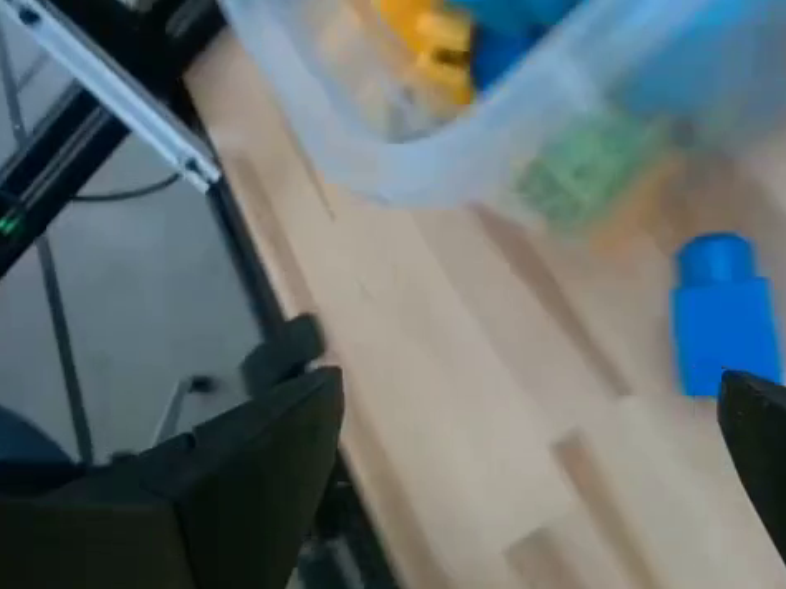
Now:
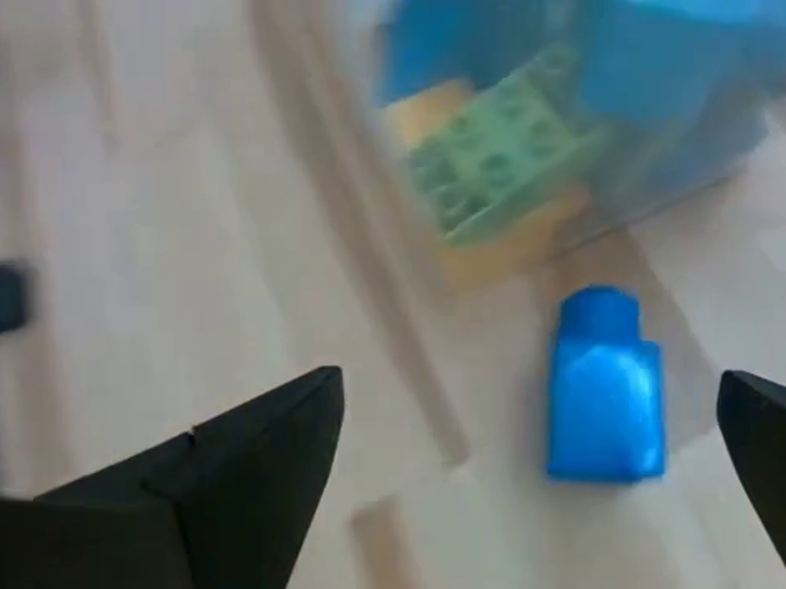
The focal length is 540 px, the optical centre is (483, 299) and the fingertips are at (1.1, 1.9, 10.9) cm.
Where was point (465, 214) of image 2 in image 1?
[573, 216]
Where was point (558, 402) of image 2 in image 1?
[684, 343]
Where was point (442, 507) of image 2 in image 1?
[616, 429]
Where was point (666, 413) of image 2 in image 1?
[782, 335]
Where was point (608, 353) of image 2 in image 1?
[724, 293]
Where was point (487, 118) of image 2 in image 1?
[568, 135]
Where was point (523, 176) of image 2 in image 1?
[609, 172]
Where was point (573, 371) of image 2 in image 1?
[693, 316]
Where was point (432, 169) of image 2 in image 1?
[538, 189]
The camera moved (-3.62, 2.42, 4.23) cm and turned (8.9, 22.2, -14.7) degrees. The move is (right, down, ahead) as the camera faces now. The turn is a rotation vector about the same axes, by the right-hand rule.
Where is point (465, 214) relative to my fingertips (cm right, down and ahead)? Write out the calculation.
Match in image 1: (573, 216)
Lens distortion: small
Corrected for the turn = (573, 216) rotated by (-8.9, -22.2, 14.7) degrees = (370, 299)
Disparity in x = 370 - 465 = -95 px
Pixels from centre = 370 - 483 = -113 px
Depth = (focal length * move right - pixels from centre * move ahead) / disparity = (540 * (-3.62) - (-113) * 4.23) / (-95) = (-1954.8 - (-477.99)) / (-95) = -1476.81 / (-95) = 15.5 cm
Right of the camera = (x - centre x) * depth / focal length = (465 - 483) * 15.5 / 540 = -0.5 cm
Down from the camera = (y - centre y) * depth / focal length = (214 - 299) * 15.5 / 540 = -2.4 cm
Offset = (right, down, depth) - fingertips = (-0.5, -2.4, 15.5) - (1.1, 1.9, 10.9) = (-1.6, -4.3, 4.6) cm
Between the fingers? no
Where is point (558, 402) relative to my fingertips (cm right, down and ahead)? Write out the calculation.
Match in image 1: (684, 343)
Lens distortion: small
Corrected for the turn = (684, 343) rotated by (-8.9, -22.2, 14.7) degrees = (443, 446)
Disparity in x = 443 - 558 = -115 px
Pixels from centre = 443 - 483 = -40 px
Depth = (focal length * move right - pixels from centre * move ahead) / disparity = (540 * (-3.62) - (-40) * 4.23) / (-115) = (-1954.8 - (-169.2)) / (-115) = -1785.6 / (-115) = 15.5 cm
Right of the camera = (x - centre x) * depth / focal length = (558 - 483) * 15.5 / 540 = 2.2 cm
Down from the camera = (y - centre y) * depth / focal length = (402 - 299) * 15.5 / 540 = 3.0 cm
Offset = (right, down, depth) - fingertips = (2.2, 3.0, 15.5) - (1.1, 1.9, 10.9) = (1.1, 1.1, 4.6) cm
Between the fingers? no
